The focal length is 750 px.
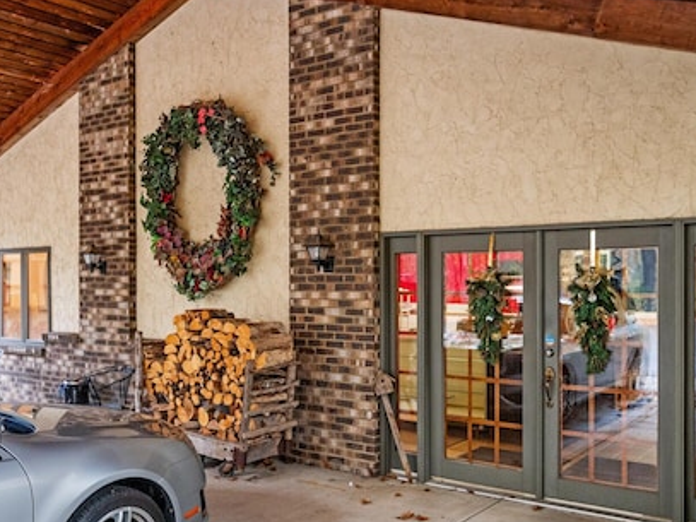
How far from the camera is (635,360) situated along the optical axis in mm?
5578

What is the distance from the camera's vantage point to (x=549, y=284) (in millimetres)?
5935

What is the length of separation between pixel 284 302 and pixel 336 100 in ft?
6.64

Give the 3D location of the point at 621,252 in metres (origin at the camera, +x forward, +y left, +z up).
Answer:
(5.63, -2.06, 0.06)

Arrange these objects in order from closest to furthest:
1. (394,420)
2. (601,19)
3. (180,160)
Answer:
(601,19), (394,420), (180,160)

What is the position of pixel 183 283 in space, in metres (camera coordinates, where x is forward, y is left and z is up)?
(8.25, 1.80, -0.25)

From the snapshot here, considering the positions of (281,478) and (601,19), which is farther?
(281,478)

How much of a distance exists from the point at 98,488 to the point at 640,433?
390 centimetres

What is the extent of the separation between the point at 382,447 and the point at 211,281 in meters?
2.58

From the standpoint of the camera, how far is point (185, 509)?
417 centimetres

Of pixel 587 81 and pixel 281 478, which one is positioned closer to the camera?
pixel 587 81

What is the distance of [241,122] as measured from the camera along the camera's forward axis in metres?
7.73

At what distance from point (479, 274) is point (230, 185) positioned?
283 centimetres

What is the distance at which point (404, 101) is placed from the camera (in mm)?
6700

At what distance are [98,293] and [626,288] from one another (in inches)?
248

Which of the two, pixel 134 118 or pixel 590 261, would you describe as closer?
pixel 590 261

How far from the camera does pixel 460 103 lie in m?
6.34

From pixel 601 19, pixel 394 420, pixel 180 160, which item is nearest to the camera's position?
pixel 601 19

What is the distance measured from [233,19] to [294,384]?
390cm

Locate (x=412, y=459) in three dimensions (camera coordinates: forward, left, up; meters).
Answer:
(6.68, -0.59, -1.79)

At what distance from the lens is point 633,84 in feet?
18.1

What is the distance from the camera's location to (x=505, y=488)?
241 inches

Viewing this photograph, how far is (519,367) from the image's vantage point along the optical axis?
20.0 ft
